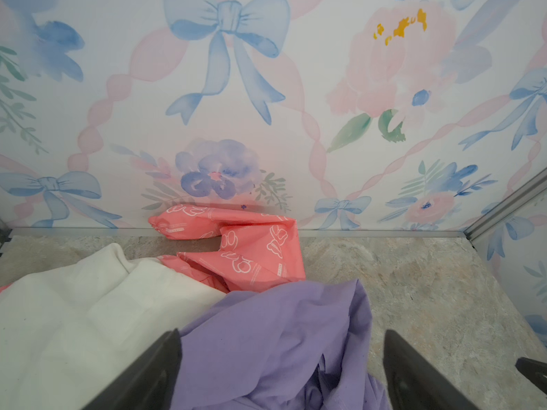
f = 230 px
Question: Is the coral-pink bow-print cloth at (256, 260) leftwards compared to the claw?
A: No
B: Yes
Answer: B: Yes

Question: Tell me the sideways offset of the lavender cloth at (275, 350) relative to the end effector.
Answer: left 4 millimeters

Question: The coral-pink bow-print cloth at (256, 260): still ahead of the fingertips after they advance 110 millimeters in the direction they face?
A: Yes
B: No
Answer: A: Yes

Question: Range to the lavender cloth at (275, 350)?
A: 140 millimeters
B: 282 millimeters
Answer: B: 282 millimeters

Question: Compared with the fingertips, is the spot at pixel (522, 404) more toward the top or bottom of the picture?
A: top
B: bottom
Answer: B: bottom

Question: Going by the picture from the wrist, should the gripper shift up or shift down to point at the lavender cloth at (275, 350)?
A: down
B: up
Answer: A: down

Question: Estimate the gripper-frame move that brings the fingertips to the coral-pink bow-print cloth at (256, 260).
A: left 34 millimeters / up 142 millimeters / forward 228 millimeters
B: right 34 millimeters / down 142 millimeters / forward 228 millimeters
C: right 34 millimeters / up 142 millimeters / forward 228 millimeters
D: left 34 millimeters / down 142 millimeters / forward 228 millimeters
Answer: D: left 34 millimeters / down 142 millimeters / forward 228 millimeters

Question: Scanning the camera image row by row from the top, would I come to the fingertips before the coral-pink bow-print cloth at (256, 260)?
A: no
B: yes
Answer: A: no

